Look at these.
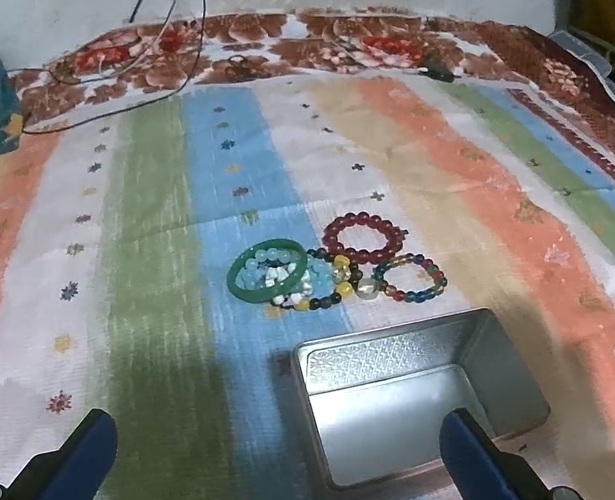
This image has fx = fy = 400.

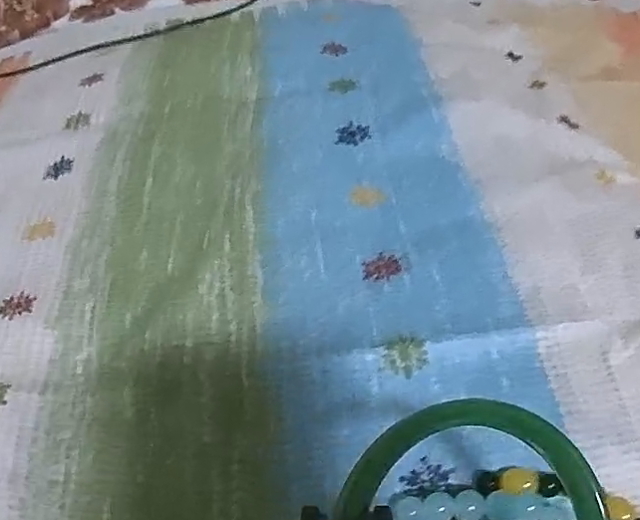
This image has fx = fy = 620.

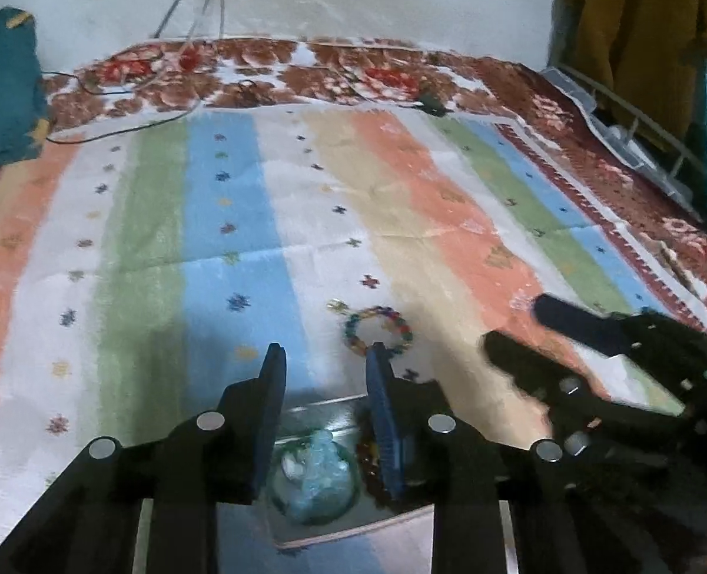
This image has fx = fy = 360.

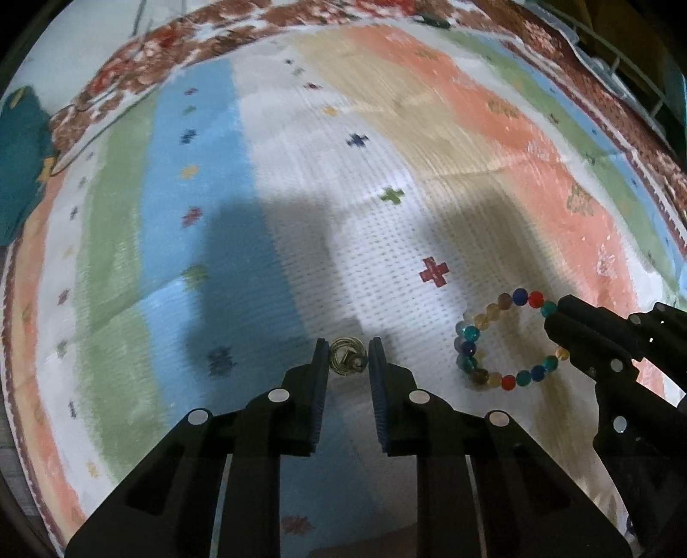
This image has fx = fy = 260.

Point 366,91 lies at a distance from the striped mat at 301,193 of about 15.4 centimeters.
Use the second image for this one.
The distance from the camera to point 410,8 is 53.0 centimeters.
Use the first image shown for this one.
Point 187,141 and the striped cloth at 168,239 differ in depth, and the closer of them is the striped cloth at 168,239.
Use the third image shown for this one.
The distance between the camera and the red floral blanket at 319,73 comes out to 77.4 centimeters.
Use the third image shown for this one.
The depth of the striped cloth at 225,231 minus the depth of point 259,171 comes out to -9.1 centimeters.
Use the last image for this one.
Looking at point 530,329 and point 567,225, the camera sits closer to point 530,329.
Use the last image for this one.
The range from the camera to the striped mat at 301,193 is 17.5 centimeters.
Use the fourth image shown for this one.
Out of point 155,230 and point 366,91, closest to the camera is point 155,230.
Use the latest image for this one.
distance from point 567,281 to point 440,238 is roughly 11.6 centimeters
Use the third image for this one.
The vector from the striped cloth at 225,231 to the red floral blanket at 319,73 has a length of 58.4 centimeters.
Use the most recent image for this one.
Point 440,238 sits 16.4 centimeters from the camera.
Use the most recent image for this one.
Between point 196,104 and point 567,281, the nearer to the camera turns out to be point 567,281.
